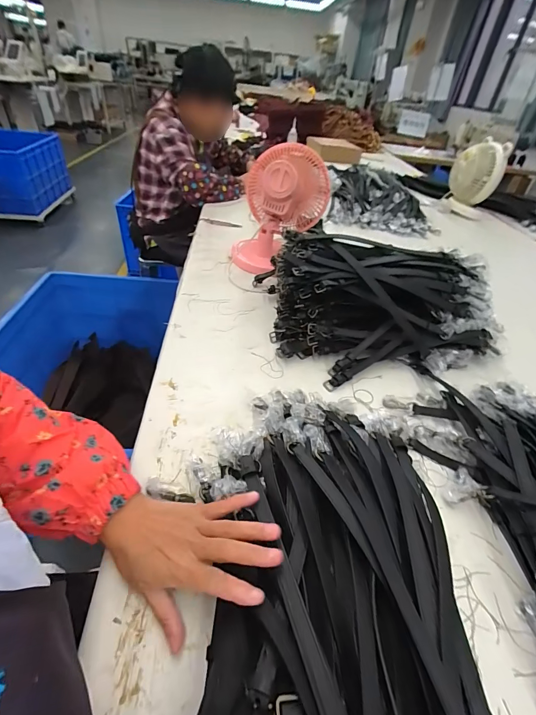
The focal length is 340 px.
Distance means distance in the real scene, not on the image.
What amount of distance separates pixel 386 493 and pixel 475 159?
1375 mm

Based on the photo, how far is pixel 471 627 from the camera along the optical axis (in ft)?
1.10

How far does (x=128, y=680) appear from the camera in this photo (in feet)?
0.92

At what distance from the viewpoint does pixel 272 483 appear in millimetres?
388

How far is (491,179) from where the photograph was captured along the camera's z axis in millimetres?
1250

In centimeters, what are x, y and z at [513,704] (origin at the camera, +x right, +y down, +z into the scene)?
(21.5, 30.4, 29.2)

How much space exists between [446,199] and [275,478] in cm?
149.4

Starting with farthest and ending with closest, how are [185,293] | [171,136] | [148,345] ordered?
1. [148,345]
2. [171,136]
3. [185,293]

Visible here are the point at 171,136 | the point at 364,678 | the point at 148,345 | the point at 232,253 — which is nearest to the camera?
the point at 364,678

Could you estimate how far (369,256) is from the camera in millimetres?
651

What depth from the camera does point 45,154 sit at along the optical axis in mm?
2139

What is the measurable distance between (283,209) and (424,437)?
58.9cm

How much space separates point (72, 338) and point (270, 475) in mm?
1280

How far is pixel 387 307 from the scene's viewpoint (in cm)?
62.6

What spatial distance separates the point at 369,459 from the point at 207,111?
125.5cm

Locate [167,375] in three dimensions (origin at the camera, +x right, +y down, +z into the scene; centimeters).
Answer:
(-16.2, 2.9, 54.9)

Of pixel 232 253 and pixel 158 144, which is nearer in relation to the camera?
pixel 232 253

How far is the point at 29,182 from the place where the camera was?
200.5cm

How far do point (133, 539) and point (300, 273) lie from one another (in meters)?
0.46

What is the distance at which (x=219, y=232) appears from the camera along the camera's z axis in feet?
3.32

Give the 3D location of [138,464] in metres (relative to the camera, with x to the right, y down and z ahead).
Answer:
(-0.164, 0.135, 0.429)

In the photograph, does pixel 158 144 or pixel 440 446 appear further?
pixel 158 144

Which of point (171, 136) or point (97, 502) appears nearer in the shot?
point (97, 502)
